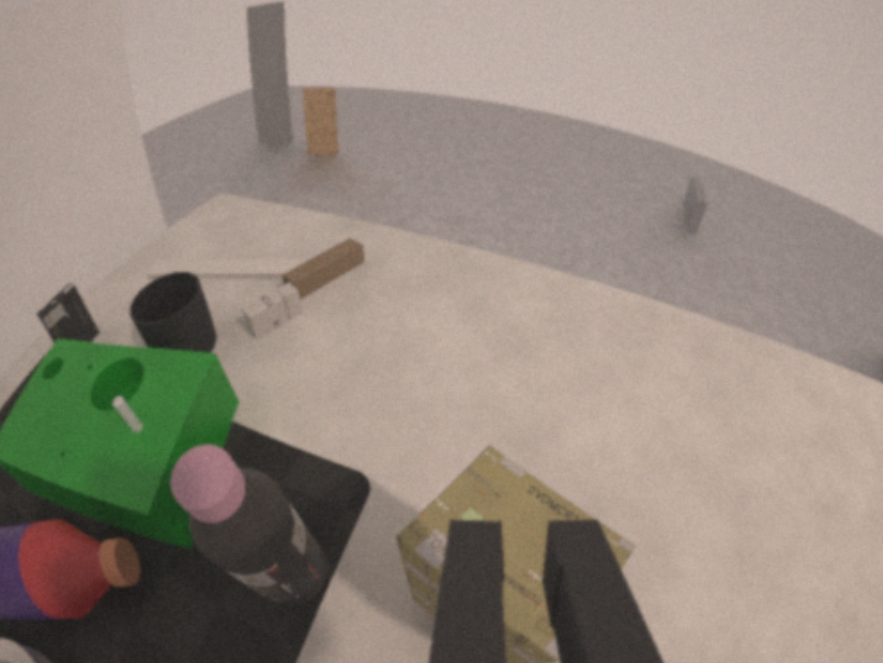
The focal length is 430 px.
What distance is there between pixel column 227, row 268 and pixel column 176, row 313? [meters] 0.149
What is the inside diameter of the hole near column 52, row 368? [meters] 0.026
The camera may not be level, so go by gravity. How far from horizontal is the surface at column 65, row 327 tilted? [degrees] 90
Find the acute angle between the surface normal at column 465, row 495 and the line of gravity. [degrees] 0
